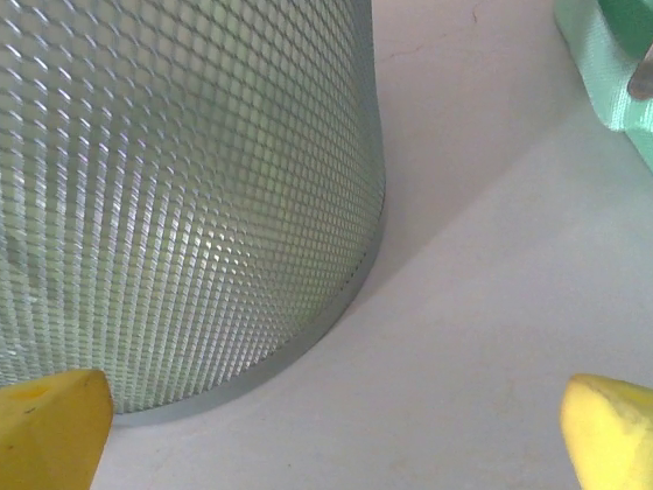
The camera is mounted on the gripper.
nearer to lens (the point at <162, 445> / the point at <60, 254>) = point at <60, 254>
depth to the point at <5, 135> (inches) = 3
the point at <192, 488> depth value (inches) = 6
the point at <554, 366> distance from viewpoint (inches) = 6
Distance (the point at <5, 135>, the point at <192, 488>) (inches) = 5
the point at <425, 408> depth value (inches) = 6
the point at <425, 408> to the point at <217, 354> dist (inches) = 3
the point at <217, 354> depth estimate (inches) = 6
